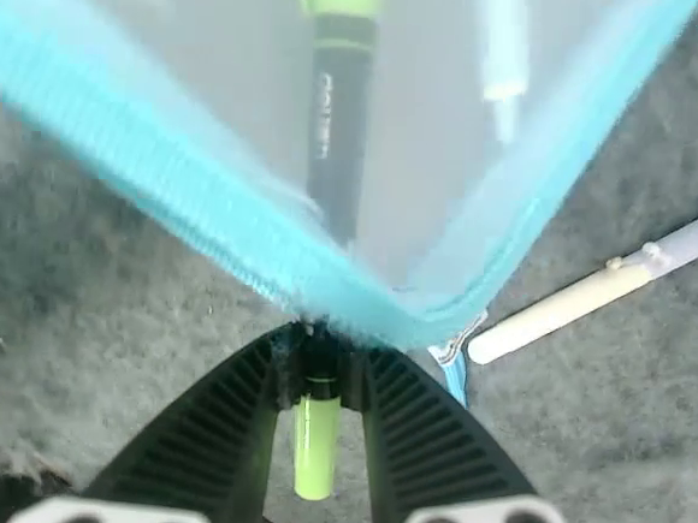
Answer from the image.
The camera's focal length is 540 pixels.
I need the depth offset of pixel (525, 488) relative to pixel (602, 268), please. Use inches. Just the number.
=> -5.0
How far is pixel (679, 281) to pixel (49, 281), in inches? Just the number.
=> 9.7
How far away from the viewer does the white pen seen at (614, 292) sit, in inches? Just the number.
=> 8.0
